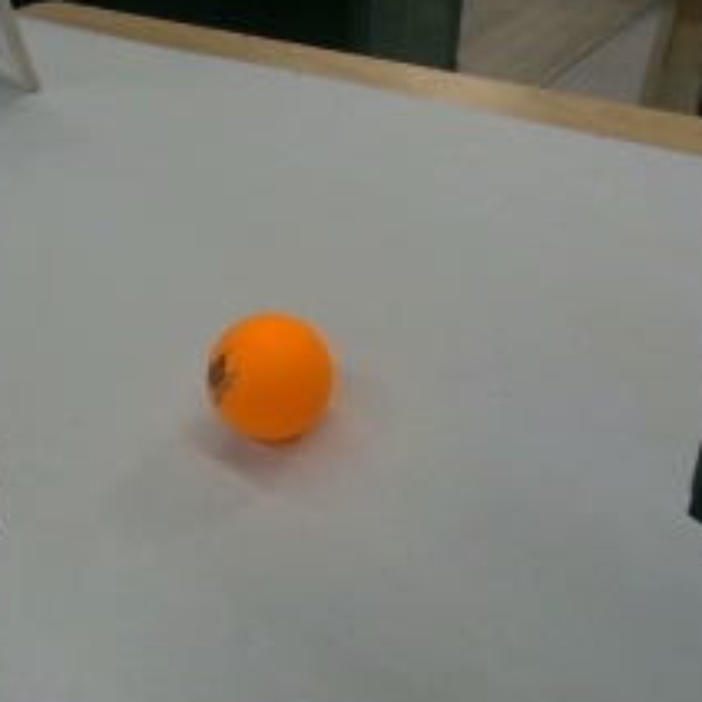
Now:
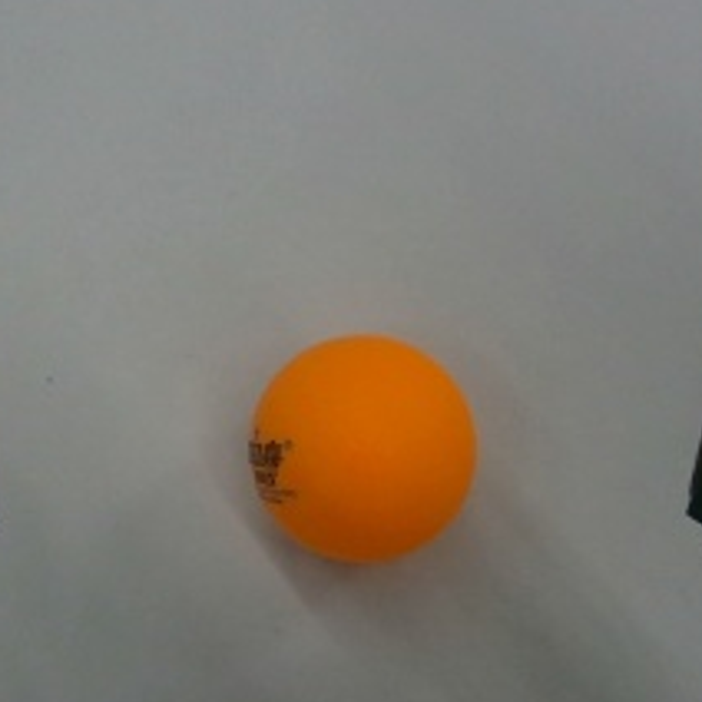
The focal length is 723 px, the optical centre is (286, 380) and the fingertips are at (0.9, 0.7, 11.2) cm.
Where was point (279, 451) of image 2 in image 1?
[224, 356]
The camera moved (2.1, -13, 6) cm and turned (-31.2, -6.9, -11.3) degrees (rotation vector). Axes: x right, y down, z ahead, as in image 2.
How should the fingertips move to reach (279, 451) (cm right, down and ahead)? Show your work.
In image 1: (224, 356)
Lens distortion: small
With the camera's turn undone = (224, 356) rotated by (31.2, 6.9, 11.3) degrees = (361, -94)
Shift in y = -94 − 451 = -545 px
Pixels from centre = -94 − 380 = -474 px
Depth = (focal length × move down − pixels from centre × move ahead) ÷ shift = (723 × (-13) − (-474) × 6) ÷ (-545) = (-9399 − (-2844)) ÷ (-545) = -6555 ÷ (-545) = 12.0 cm
Right of the camera = (x − centre x) × depth ÷ focal length = (279 − 286) × 12.0 ÷ 723 = -0.1 cm
Down from the camera = (y − centre y) × depth ÷ focal length = (451 − 380) × 12.0 ÷ 723 = 1.2 cm
Offset = (right, down, depth) − fingertips = (-0.1, 1.2, 12.0) − (0.9, 0.7, 11.2) = (-1.0, 0.5, 0.8) cm
Between the fingers? maybe
